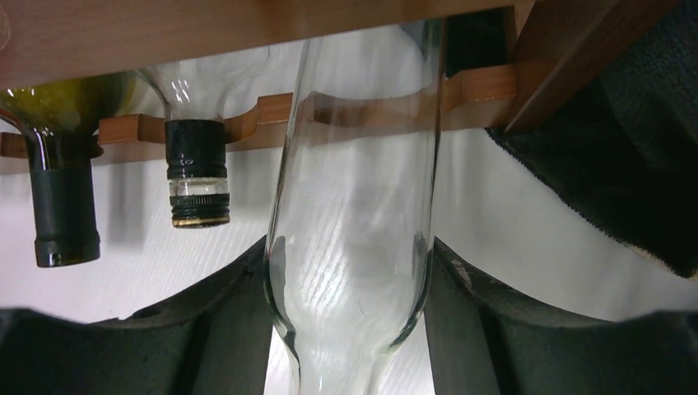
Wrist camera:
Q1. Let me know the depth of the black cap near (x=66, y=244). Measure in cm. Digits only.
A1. 19.7

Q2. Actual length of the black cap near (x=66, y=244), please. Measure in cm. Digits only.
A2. 5.4

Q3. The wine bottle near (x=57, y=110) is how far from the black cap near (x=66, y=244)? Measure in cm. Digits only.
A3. 7.4

